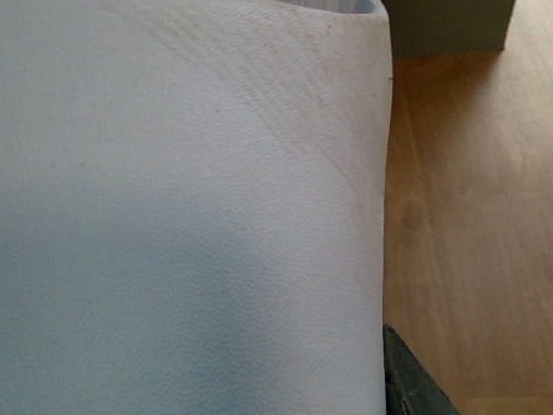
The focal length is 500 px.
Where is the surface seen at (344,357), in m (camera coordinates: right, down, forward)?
(0.010, 0.022, 0.071)

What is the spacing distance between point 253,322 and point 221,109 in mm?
31

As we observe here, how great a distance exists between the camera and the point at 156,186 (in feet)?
0.228

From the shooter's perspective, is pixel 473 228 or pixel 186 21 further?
pixel 473 228

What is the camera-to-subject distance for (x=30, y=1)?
0.076 m

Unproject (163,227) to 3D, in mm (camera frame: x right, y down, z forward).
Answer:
(-15, 3, 68)

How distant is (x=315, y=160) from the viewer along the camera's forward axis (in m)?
0.076

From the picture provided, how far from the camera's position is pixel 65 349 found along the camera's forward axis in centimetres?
6.4

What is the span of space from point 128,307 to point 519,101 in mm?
762

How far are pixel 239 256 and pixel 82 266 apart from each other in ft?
0.067

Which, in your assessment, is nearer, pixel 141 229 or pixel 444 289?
pixel 141 229

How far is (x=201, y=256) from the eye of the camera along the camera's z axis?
0.068 m

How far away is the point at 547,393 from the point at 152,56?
0.516 meters

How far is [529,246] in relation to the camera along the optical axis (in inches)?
22.06

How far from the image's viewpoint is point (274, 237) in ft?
0.228

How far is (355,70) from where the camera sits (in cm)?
8.7

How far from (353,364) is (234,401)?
0.064ft

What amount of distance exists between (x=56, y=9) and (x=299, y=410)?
0.067 metres

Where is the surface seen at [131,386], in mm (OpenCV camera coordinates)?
(-18, 22, 62)

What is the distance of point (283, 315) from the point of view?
0.067m

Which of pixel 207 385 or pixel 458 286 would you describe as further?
pixel 458 286
